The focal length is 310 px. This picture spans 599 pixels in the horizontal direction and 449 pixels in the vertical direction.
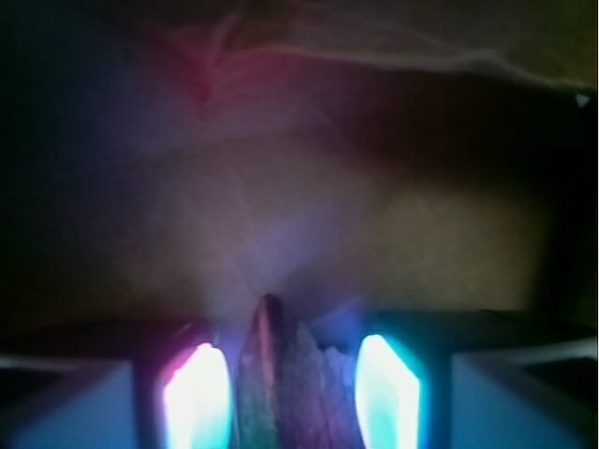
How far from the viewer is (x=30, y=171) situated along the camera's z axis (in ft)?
0.25

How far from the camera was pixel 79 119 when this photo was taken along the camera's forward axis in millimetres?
78

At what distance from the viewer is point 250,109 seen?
8.2cm

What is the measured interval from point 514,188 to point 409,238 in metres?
0.04

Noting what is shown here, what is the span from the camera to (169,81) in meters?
0.08

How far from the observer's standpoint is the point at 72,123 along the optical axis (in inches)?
3.06

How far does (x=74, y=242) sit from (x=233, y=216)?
4.2 cm

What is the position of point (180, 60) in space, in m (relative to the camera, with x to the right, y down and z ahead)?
(-0.028, -0.045, 0.081)

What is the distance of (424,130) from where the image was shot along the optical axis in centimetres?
8.4

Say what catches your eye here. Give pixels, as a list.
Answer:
- wood chip (285, 378)

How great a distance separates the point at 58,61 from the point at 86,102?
1.4 cm

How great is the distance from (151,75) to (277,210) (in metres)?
0.05

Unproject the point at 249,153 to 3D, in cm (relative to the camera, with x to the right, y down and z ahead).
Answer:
(-0.9, -2.0, 8.2)

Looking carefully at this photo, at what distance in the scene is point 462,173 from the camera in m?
0.08

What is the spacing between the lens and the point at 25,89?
76 mm
